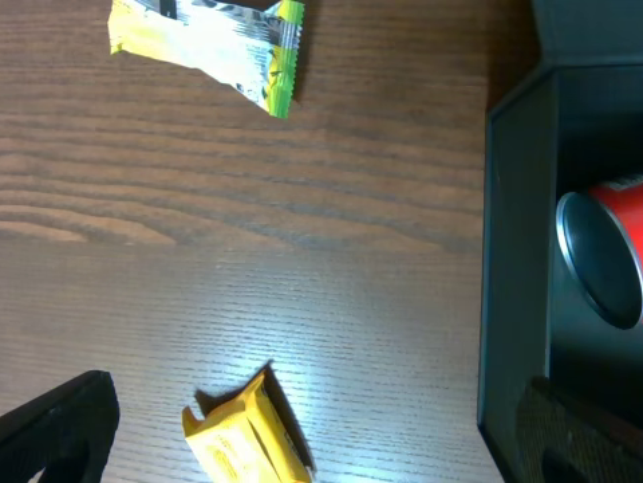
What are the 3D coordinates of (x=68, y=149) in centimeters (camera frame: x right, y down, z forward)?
(-16.0, -5.8, 27.1)

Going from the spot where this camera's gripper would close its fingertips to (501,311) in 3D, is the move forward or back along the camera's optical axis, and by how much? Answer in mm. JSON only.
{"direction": "forward", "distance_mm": 128}

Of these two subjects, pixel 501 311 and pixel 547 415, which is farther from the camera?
pixel 501 311

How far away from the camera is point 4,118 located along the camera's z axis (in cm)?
27.4

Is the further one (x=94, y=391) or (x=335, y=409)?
(x=335, y=409)

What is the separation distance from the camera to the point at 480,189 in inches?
9.75

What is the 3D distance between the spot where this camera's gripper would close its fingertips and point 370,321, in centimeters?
16.7

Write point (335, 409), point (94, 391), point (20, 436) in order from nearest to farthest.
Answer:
point (20, 436)
point (94, 391)
point (335, 409)

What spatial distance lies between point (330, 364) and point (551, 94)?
0.597 ft

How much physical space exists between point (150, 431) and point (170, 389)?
32 millimetres

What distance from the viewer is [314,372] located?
265 millimetres

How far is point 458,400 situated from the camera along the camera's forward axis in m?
0.257

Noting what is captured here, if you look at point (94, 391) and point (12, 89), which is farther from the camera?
point (12, 89)

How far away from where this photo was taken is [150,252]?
270 mm

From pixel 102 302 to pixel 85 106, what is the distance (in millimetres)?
124

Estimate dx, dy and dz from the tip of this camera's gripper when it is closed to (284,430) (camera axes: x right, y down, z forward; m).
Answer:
(-0.019, 0.079, 0.165)

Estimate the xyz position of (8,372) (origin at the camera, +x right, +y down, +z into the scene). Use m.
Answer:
(-0.211, 0.088, 0.287)

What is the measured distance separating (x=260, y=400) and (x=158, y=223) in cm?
12.4

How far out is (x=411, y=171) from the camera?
250 millimetres

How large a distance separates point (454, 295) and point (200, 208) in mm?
160

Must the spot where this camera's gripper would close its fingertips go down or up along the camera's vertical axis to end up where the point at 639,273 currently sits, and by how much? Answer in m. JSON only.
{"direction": "up", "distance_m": 0.021}

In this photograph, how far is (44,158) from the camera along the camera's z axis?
0.896 ft

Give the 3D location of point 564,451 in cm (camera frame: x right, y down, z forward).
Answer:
(4.4, 3.8, 7.9)

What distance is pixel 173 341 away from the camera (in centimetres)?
27.3

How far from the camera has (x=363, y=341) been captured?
0.260 metres

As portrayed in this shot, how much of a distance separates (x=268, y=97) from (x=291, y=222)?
7.2 cm

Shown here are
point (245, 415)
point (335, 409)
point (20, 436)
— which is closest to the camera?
point (20, 436)
